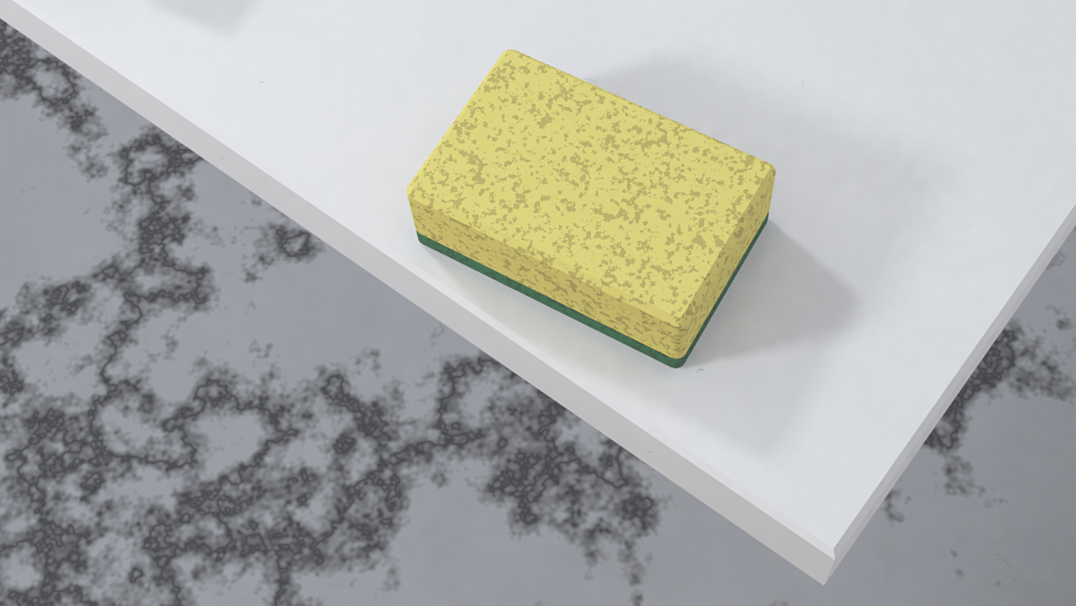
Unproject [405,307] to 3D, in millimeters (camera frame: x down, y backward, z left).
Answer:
(5, -1337, 120)

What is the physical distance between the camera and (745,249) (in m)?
0.462

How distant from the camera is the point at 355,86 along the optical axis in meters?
0.510

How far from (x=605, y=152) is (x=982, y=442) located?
0.886 meters

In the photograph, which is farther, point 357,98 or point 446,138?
point 357,98

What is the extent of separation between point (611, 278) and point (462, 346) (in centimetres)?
88.7

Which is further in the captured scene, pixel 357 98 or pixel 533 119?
pixel 357 98

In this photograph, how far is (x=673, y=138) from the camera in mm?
456

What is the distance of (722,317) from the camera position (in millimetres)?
463

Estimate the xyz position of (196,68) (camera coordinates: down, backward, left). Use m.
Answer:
(-0.082, -0.518, 0.119)

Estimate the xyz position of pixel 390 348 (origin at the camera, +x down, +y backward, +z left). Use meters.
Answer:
(0.041, -1.319, 0.131)

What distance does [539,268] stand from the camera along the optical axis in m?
0.446

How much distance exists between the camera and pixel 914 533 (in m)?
1.218

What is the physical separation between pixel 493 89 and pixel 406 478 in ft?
2.721

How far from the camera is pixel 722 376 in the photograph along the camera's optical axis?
45.4cm

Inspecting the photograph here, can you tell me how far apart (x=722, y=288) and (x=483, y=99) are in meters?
0.096

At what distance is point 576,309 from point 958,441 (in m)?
0.874

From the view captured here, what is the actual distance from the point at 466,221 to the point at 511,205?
0.014 metres

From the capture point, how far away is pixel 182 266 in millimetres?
1369

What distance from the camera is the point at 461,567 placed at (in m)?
1.224
